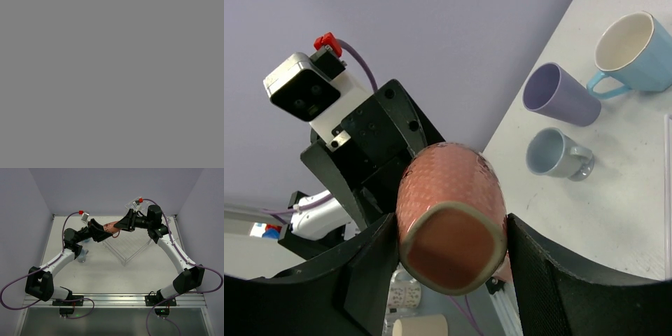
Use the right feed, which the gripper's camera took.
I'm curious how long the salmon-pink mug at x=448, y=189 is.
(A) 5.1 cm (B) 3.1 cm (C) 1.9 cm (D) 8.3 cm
D
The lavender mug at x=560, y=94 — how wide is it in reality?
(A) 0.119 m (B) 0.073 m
B
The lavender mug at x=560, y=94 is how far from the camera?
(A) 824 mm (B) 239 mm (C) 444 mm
C
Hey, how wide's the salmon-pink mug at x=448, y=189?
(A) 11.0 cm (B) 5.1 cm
B
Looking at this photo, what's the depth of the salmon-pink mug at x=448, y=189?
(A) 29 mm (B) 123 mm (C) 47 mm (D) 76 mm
B
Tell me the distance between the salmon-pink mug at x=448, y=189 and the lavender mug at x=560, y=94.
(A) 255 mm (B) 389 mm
B
